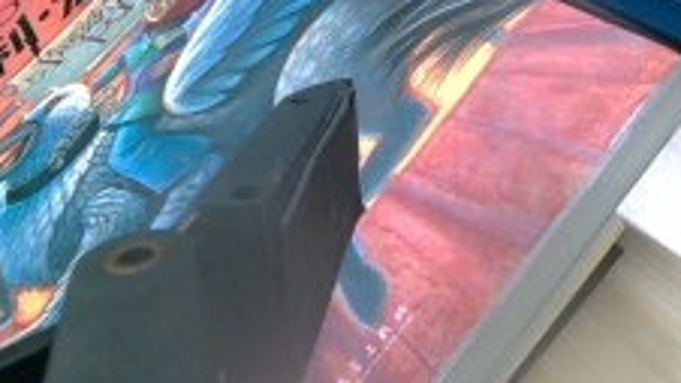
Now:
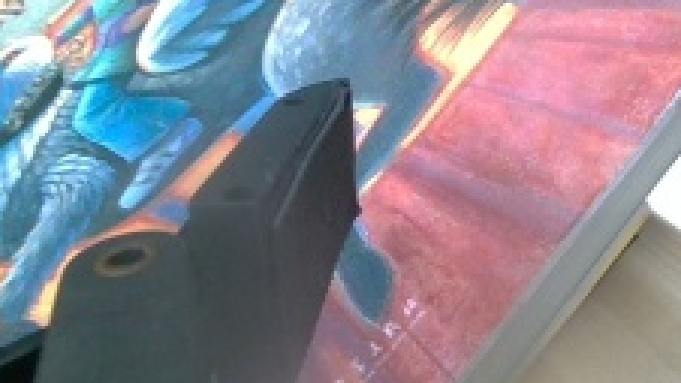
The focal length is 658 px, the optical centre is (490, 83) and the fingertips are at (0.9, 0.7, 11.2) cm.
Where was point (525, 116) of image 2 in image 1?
[501, 143]
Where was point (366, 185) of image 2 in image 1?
[363, 208]
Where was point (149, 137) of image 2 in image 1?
[175, 171]
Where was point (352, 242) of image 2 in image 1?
[351, 257]
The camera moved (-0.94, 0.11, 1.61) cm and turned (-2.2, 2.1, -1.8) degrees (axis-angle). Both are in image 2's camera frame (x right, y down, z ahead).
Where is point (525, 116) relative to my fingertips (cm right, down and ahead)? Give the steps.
Same point in image 1: (501, 143)
Lens distortion: small
With the camera's turn undone = (501, 143) rotated by (2.2, -2.1, 1.8) degrees = (475, 118)
Parallax in x = 475 - 525 = -50 px
Pixels from centre = 475 - 490 = -15 px
Depth = (focal length * move right - pixels from centre * move ahead) / parallax = (658 * (-0.94) - (-15) * 1.61) / (-50) = (-618.52 - (-24.15)) / (-50) = -594.37 / (-50) = 11.9 cm
Right of the camera = (x - centre x) * depth / focal length = (525 - 490) * 11.9 / 658 = 0.6 cm
Down from the camera = (y - centre y) * depth / focal length = (116 - 83) * 11.9 / 658 = 0.6 cm
From the fingertips = (right, down, depth) - fingertips = (0.6, 0.6, 11.9) - (0.9, 0.7, 11.2) = (-0.3, -0.1, 0.7) cm
Between the fingers? maybe
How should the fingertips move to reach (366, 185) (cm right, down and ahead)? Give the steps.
Same point in image 1: (363, 208)
Lens distortion: small
With the camera's turn undone = (363, 208) rotated by (2.2, -2.1, 1.8) degrees = (335, 178)
Parallax in x = 335 - 366 = -31 px
Pixels from centre = 335 - 490 = -155 px
Depth = (focal length * move right - pixels from centre * move ahead) / parallax = (658 * (-0.94) - (-155) * 1.61) / (-31) = (-618.52 - (-249.55)) / (-31) = -368.97 / (-31) = 11.9 cm
Right of the camera = (x - centre x) * depth / focal length = (366 - 490) * 11.9 / 658 = -2.2 cm
Down from the camera = (y - centre y) * depth / focal length = (185 - 83) * 11.9 / 658 = 1.8 cm
From the fingertips = (right, down, depth) - fingertips = (-2.2, 1.8, 11.9) - (0.9, 0.7, 11.2) = (-3.1, 1.1, 0.7) cm
Between the fingers? maybe
